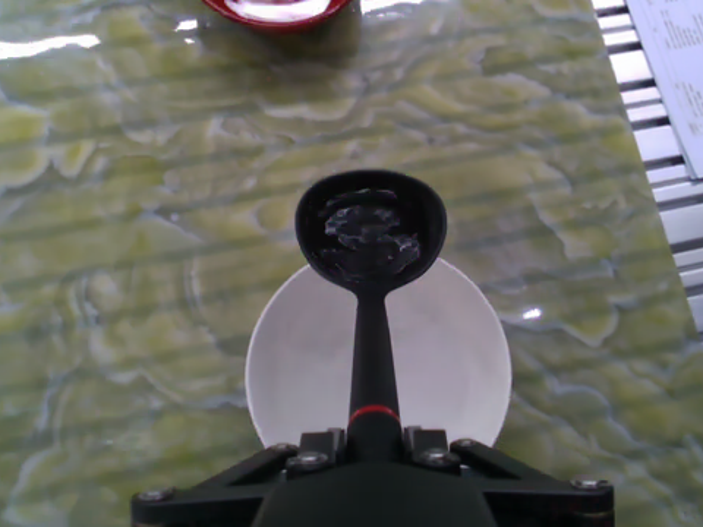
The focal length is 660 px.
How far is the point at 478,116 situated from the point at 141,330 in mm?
341

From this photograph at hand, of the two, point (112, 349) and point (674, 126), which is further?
point (674, 126)

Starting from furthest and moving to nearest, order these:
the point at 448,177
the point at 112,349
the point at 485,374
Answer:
the point at 448,177
the point at 112,349
the point at 485,374

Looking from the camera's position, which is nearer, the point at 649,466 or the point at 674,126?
the point at 649,466

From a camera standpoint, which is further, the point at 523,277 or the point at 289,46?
the point at 289,46

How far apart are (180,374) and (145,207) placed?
0.141 metres

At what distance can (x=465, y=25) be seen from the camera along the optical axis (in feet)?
2.017

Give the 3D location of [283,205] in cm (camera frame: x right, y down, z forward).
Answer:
(-5.8, -4.9, 56.3)

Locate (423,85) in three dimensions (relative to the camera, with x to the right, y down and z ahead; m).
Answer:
(0.066, -0.162, 0.598)

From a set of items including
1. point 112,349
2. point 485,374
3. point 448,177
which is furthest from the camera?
point 448,177

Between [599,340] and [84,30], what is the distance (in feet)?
1.703

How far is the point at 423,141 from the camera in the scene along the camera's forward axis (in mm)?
585

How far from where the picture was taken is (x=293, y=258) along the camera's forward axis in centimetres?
55.3

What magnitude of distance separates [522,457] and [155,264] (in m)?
0.333

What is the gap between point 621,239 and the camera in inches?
22.57

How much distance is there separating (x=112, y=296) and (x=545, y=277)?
0.357m

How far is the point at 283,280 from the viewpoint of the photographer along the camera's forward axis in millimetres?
548

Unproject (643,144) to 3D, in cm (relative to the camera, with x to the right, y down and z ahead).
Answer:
(26.9, -11.0, 59.7)

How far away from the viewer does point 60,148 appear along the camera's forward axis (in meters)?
0.565

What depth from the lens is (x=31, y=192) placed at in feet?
1.819

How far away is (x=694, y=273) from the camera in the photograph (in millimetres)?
571

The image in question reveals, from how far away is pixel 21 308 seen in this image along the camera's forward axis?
1.746 feet

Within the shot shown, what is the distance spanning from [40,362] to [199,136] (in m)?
0.219
